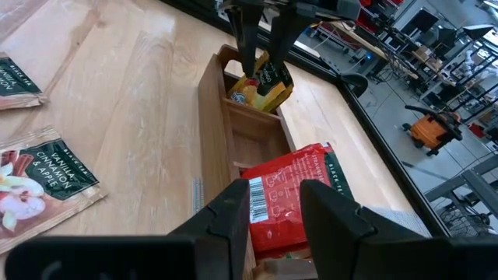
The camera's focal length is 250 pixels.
In this wrist-cam shot, is the red tea sachet located at (x=292, y=190) on the left or the right side of the fingers?
A: left
B: right
B
How far forward of the tool tip is the red tea sachet located at (x=292, y=190), along the tool axis?
A: 2.4 centimetres
B: 4.4 centimetres
C: 7.8 centimetres
B
As viewed from the wrist camera, by how much is the red tea sachet located at (x=292, y=190) above or below the gripper's line?
A: down: 3.0 centimetres
B: up: 3.0 centimetres
A
